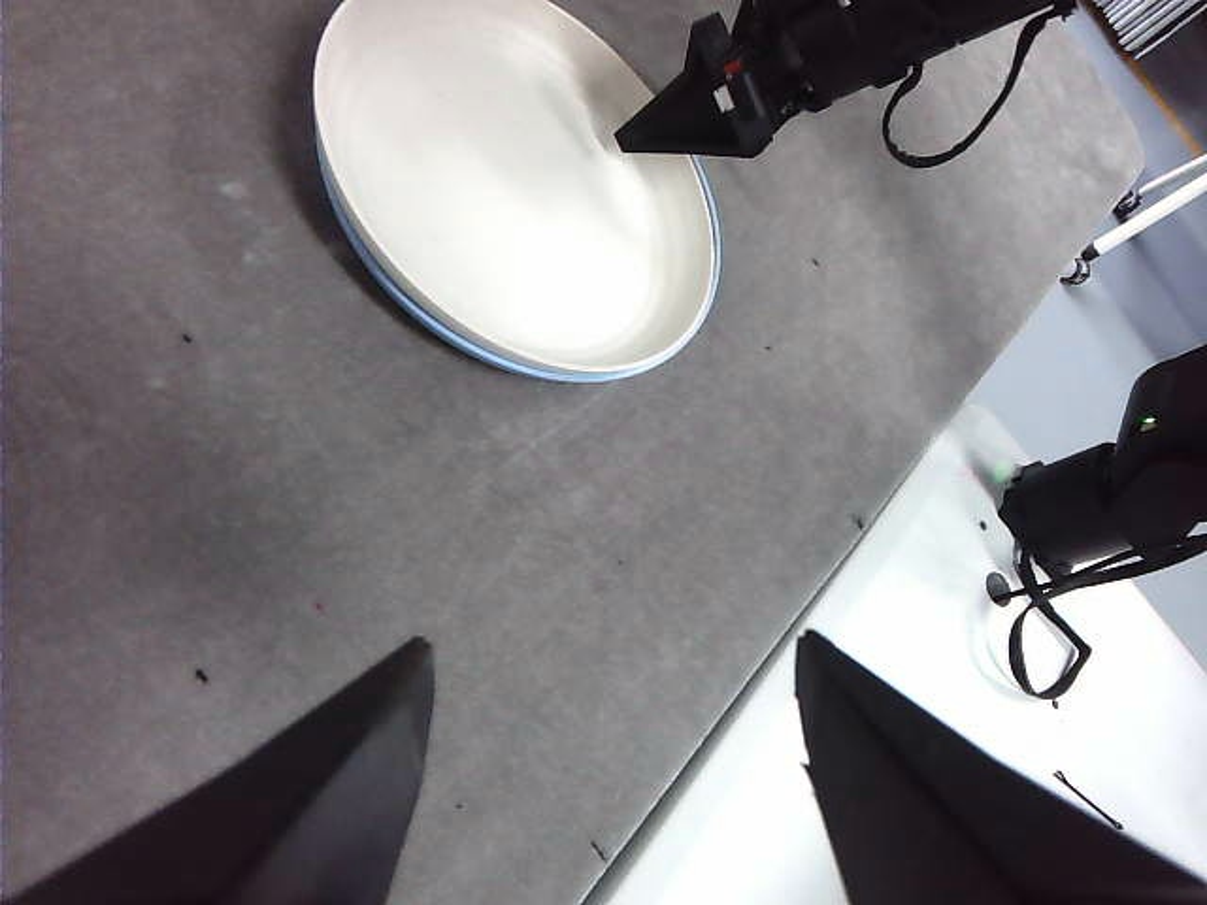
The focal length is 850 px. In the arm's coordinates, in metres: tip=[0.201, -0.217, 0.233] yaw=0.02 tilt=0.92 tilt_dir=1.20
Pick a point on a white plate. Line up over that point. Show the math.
White plate: at (559, 249)
Going straight down, the gripper lands at: (345, 793)
Gap right in the image ≈ 0.064 m
Gap up in the image ≈ 0.247 m
Image right, in the arm's axes = (cos(yaw), sin(yaw)) = (cos(0.02), sin(0.02)) = (1.000, 0.020)
Image up, in the arm's axes = (-sin(yaw), cos(yaw)) = (-0.020, 1.000)
Move = gap right * image right + gap up * image up = 0.064 * (1.000, 0.020) + 0.247 * (-0.020, 1.000) = (0.059, 0.248) m
Goal = tip + move = (0.201, -0.217) + (0.059, 0.248) = (0.260, 0.031) m
Distance to move = sqrt(0.059^2 + 0.248^2) = 0.255 m
Lined up before moving (within 0.02 m)? 0.255 >= 0.02, so no
